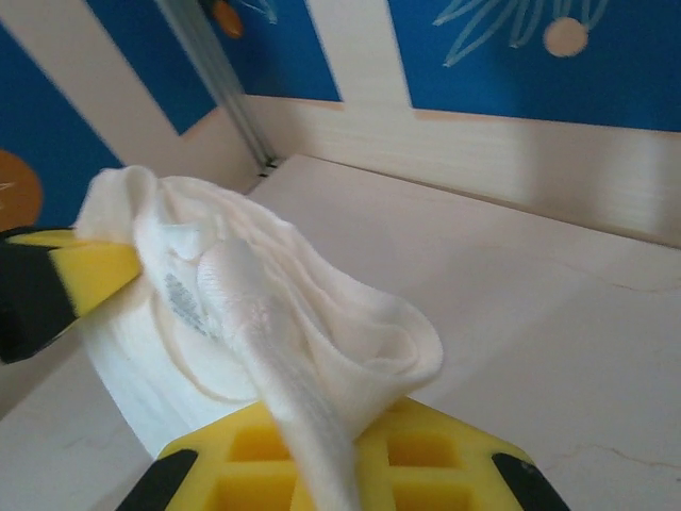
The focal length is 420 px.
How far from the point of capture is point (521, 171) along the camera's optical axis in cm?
50.7

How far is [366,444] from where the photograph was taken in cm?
6.6

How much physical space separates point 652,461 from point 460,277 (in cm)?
24.4

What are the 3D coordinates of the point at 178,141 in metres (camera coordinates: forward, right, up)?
(0.745, -0.287, 0.205)

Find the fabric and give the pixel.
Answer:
(299, 341)

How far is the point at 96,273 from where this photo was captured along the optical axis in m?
0.20

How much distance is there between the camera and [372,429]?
0.07 meters

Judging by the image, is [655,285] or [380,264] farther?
[380,264]

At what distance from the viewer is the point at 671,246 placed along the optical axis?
17.44 inches

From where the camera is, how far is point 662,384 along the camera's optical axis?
357mm

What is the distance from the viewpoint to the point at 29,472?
0.52 meters

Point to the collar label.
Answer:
(183, 299)

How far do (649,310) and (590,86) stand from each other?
8.74 inches

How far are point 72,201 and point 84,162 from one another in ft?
0.21

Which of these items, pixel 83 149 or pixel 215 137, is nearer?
pixel 83 149

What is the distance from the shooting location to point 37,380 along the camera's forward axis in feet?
2.10

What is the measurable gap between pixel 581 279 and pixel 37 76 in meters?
0.74

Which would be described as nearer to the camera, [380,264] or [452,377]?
[452,377]

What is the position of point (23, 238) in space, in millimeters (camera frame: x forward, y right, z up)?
(213, -162, 9)
